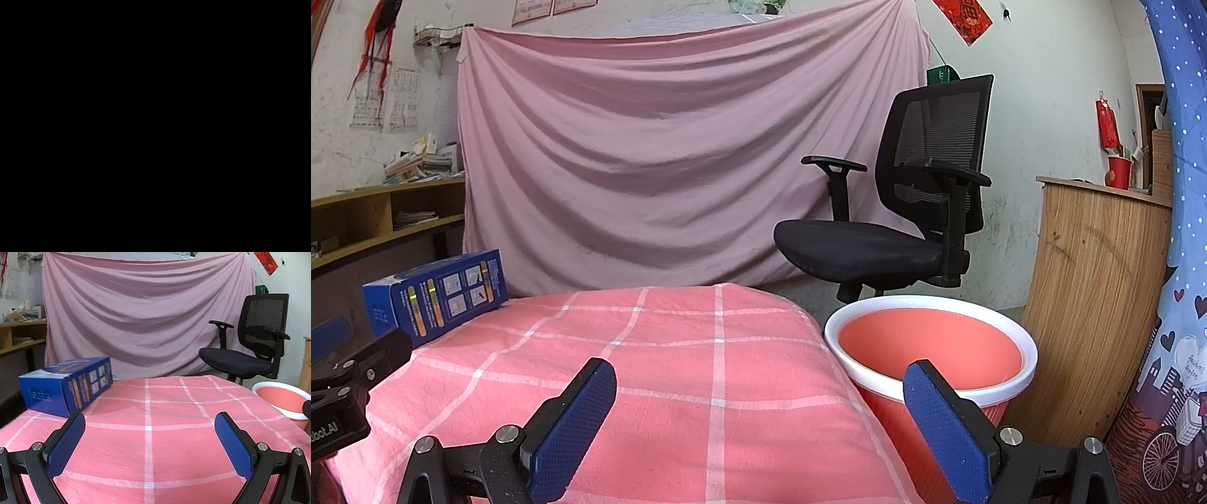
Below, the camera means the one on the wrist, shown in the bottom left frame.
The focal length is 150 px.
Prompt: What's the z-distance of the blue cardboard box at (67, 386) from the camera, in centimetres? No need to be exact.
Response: ~22 centimetres

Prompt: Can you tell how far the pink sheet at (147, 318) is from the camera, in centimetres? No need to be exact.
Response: ~107 centimetres

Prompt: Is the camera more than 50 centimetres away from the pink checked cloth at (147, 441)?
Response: no

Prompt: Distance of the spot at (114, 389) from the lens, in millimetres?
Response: ~372 millimetres

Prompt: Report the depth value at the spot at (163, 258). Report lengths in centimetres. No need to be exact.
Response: ~97 centimetres

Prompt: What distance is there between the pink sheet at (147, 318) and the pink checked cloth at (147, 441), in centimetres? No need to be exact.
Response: ~101 centimetres

